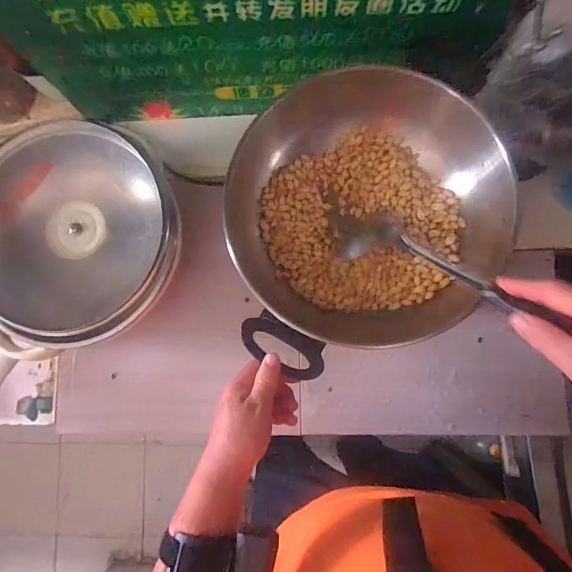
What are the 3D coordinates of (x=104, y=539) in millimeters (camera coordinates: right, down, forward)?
(-598, 837, 1316)

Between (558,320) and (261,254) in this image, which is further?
(261,254)

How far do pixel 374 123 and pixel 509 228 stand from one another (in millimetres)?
213

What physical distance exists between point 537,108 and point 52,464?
1509 mm

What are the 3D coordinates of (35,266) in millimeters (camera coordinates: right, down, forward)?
(-336, -26, 536)

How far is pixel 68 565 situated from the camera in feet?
4.07

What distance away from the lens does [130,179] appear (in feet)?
1.72

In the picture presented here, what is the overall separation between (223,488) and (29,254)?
407 millimetres

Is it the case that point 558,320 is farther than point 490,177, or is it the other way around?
point 490,177

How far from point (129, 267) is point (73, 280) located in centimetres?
8.1

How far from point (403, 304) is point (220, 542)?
325 mm

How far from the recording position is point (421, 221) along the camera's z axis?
1.661 feet

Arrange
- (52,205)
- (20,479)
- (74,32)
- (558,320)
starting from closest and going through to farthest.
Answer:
(558,320) → (74,32) → (52,205) → (20,479)

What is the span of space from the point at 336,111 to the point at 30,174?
415mm

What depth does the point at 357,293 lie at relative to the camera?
50.9 cm

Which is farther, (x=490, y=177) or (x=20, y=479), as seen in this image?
(x=20, y=479)

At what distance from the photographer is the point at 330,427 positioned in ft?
1.90

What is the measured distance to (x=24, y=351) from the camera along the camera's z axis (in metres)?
0.52

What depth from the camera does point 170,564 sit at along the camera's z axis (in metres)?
0.33

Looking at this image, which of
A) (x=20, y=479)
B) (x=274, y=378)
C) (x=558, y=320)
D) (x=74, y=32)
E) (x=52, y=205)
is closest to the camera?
(x=558, y=320)

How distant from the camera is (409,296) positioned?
50.1cm

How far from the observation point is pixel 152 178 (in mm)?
506

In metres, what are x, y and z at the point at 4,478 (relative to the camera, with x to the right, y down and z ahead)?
(-0.860, 0.588, 1.220)
